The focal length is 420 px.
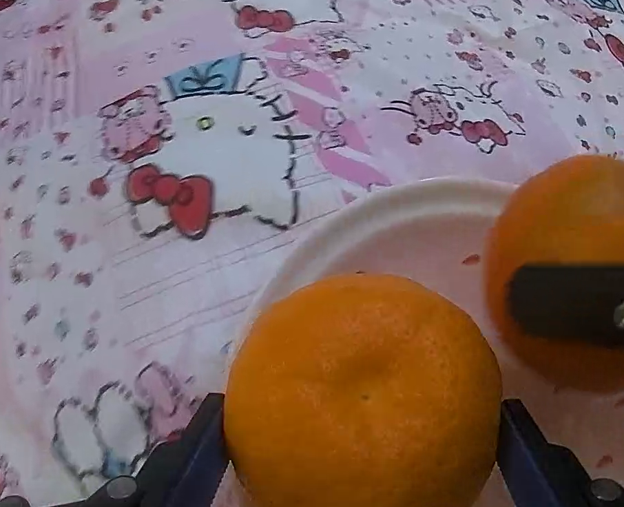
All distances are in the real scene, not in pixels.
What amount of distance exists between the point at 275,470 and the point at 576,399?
147 millimetres

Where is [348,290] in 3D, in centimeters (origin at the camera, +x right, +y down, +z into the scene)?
(0.9, 0.9, 10.7)

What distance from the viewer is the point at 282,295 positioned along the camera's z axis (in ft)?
0.54

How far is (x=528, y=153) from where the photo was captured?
20.2 cm

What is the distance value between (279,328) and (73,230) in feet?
0.51

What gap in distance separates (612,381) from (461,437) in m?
0.05

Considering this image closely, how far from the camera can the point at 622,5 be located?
25.5 centimetres

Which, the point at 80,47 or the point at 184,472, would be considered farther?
the point at 80,47

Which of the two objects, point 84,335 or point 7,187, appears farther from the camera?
point 7,187

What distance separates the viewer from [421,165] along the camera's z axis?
20.5 centimetres

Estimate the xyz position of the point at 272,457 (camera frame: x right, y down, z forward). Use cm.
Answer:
(-1.0, 4.4, 8.4)

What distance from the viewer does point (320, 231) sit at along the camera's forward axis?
0.17 m

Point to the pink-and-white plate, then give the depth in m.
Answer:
[395, 207], 0.177 m

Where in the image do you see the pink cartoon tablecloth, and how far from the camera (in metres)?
(292, 58), 0.243 metres

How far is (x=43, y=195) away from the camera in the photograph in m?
0.21

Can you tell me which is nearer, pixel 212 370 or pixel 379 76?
pixel 212 370

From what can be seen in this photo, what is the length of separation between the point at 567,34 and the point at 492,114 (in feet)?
0.39

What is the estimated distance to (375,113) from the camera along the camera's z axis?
0.724 ft

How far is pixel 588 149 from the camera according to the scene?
0.679 ft
